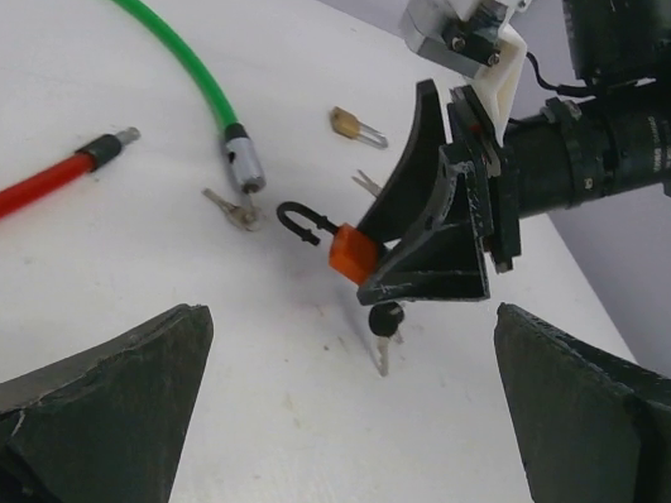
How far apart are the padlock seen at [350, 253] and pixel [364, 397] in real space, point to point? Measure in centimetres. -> In the real scene, the padlock seen at [350, 253] and pixel [364, 397] are separated by 10.3 cm, point to point.
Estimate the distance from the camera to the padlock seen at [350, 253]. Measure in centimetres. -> The padlock seen at [350, 253] has a depth from the camera of 31.4 cm.
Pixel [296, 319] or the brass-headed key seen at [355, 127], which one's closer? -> Of the two, the brass-headed key seen at [355, 127] and pixel [296, 319], the one nearest the camera is pixel [296, 319].
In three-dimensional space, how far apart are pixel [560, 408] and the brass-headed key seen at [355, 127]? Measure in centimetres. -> The actual distance between pixel [560, 408] and the brass-headed key seen at [355, 127] is close to 44.1 cm.
